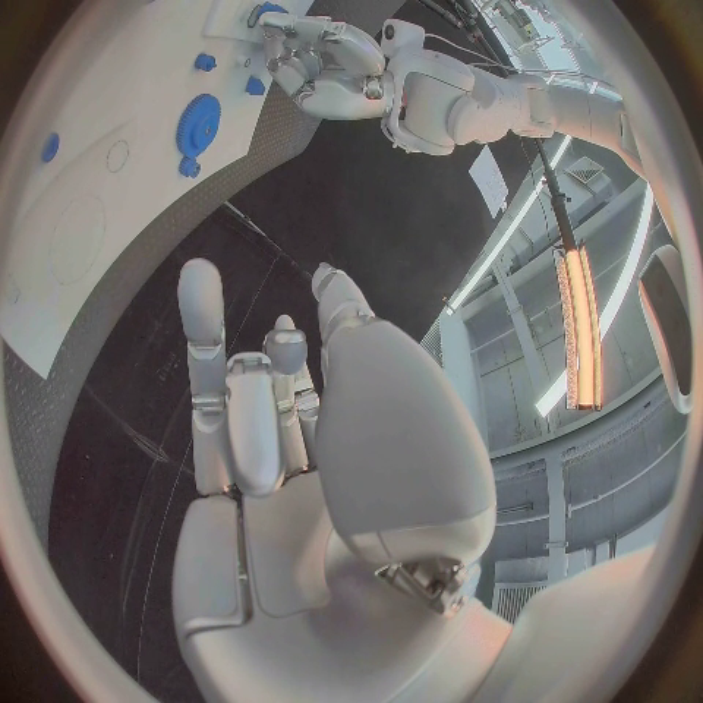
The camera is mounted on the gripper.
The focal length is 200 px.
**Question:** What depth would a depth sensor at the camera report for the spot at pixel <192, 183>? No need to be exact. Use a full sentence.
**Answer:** The camera is separated from the spot at pixel <192, 183> by 7 inches.

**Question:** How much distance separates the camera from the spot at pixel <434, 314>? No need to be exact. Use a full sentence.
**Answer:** The camera is separated from the spot at pixel <434, 314> by 48 inches.

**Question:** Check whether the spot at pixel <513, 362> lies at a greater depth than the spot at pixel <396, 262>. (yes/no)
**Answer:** yes

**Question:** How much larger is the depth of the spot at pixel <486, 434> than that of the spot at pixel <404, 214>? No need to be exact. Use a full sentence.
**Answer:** Taking the spot at pixel <404, 214> as the reference, the spot at pixel <486, 434> is farther away by 49 inches.

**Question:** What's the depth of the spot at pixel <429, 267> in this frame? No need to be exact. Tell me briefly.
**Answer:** The depth of the spot at pixel <429, 267> is 42 inches.

